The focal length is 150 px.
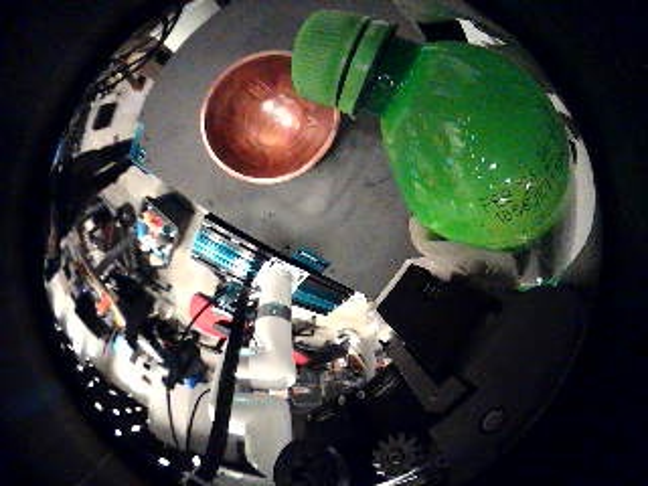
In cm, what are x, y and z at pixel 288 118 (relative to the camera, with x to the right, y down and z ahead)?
(-5.8, -19.8, 21.0)

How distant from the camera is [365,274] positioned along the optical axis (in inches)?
16.81

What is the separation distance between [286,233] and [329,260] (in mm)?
127

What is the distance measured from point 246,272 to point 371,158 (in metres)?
0.497

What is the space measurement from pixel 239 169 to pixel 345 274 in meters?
0.352

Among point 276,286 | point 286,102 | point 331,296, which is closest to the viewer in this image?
point 286,102

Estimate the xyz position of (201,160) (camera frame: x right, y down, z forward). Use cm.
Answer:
(-25.9, -16.6, 25.2)

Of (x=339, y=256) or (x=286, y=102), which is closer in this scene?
(x=286, y=102)

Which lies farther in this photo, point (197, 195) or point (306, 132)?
point (197, 195)

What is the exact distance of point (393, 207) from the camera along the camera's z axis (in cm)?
33.5

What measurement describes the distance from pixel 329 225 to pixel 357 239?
79 millimetres

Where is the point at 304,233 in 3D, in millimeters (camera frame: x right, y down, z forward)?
(-44, -13, 356)

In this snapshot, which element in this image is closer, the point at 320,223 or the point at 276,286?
the point at 320,223

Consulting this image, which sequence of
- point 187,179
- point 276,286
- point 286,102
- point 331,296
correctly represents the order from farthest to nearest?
point 331,296, point 276,286, point 187,179, point 286,102

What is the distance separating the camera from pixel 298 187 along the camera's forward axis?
0.304 meters

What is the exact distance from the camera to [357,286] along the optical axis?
45.1 centimetres

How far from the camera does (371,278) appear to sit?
435 mm

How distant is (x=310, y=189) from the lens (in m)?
0.308

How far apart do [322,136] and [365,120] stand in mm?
138

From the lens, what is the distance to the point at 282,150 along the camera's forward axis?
22.3cm

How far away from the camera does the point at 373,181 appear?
12.01 inches

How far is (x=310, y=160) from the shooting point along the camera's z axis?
17.9 cm

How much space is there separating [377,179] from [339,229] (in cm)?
13.9
